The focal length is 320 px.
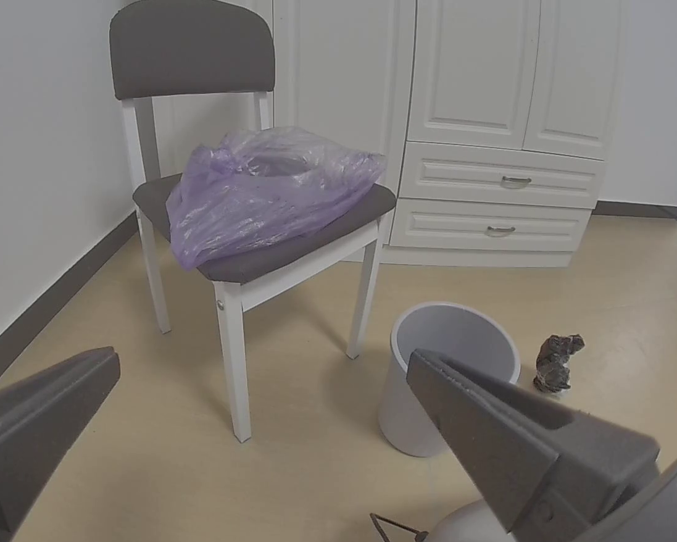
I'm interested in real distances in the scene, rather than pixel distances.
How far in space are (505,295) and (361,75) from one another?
2.784ft

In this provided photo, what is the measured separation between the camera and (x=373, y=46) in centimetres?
74.8

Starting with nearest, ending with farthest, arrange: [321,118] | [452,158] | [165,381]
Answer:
[165,381]
[321,118]
[452,158]

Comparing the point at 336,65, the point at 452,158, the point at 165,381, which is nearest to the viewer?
the point at 165,381

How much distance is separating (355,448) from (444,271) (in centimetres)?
73.6

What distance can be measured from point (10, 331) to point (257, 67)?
91.4cm

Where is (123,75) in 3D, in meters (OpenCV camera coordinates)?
(-0.369, -0.335, 0.404)

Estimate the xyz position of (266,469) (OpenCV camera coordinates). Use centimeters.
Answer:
(-11.5, 38.2, 56.8)

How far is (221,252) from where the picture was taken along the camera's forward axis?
332 millimetres

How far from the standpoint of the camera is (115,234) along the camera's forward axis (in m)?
1.005

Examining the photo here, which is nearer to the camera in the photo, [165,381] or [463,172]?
[165,381]

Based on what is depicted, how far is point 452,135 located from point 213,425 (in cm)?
98.4

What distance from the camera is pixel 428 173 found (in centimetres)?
98.0

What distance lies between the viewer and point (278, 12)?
2.201 feet

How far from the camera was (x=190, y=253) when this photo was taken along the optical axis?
304 mm

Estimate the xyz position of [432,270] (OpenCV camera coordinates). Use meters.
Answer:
(0.341, 0.003, 1.179)

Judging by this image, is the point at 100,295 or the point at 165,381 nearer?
the point at 165,381

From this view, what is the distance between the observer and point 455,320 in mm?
658

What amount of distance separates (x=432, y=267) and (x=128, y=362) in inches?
40.10

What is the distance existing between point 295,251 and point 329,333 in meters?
0.510

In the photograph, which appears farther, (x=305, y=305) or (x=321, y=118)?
(x=305, y=305)

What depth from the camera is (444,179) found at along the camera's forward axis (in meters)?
0.992

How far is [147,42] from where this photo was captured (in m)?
0.407
